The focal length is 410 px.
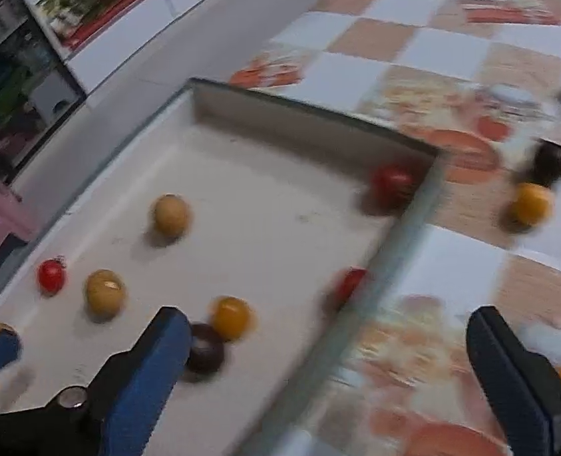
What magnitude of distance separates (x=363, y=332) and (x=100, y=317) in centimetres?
15.7

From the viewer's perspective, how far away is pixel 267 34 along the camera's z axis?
1.475 metres

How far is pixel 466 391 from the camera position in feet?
0.511

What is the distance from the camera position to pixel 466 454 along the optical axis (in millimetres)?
141

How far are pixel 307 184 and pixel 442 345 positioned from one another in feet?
0.402

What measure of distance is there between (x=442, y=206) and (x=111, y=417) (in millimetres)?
192

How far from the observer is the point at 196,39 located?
63.97 inches

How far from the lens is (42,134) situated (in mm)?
1472

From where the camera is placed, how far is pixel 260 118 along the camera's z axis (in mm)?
274

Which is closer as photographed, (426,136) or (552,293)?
(552,293)

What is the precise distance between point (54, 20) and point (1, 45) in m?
0.285

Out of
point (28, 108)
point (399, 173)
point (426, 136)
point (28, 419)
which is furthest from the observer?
point (28, 108)

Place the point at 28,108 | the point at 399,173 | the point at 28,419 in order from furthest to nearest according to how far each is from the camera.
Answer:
the point at 28,108, the point at 399,173, the point at 28,419

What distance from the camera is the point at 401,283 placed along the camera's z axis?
195 mm

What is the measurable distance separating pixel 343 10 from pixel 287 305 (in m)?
0.304

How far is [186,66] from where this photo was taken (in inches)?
59.31

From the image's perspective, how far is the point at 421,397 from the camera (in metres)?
0.162

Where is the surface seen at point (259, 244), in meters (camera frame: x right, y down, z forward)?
(-0.012, 0.009, 0.229)

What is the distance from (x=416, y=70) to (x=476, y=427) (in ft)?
0.808

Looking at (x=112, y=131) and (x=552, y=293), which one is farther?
(x=112, y=131)

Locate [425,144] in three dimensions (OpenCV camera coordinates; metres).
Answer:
(0.073, -0.042, 0.194)

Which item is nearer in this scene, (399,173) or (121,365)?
(121,365)

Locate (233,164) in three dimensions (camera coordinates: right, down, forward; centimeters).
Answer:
(-3.2, -4.3, 27.4)
